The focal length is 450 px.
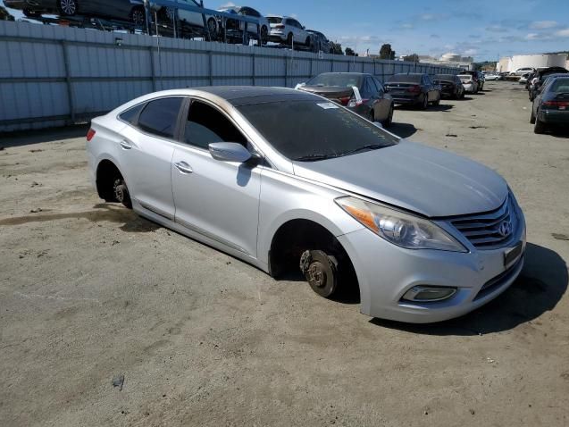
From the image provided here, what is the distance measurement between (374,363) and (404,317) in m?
0.37

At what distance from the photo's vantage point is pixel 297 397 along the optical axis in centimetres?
242

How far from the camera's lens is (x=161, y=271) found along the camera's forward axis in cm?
390

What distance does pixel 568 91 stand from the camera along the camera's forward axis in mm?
11876

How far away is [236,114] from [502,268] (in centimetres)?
230

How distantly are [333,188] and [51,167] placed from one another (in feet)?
21.8

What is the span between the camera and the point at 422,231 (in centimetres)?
278

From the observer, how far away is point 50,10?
13.9 meters

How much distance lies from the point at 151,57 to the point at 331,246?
14.1 m

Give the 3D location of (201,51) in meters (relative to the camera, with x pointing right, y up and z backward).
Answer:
(-3.16, 6.17, -17.22)

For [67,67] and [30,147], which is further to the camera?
[67,67]

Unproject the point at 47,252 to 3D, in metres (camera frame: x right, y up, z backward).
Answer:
(-2.24, -0.37, -4.28)

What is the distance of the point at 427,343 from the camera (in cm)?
288

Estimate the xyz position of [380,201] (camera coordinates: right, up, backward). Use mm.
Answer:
(611, 77, -2894)

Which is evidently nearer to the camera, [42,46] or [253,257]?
[253,257]

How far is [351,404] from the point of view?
7.77 ft

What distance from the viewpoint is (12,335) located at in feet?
9.72

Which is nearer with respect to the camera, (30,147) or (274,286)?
(274,286)

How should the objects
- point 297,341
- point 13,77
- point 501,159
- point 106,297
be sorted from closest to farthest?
point 297,341, point 106,297, point 501,159, point 13,77

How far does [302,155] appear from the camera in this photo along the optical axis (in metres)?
3.48

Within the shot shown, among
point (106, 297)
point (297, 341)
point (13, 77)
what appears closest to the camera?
point (297, 341)

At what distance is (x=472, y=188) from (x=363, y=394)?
1.68 meters

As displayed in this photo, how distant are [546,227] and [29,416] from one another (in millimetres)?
5133
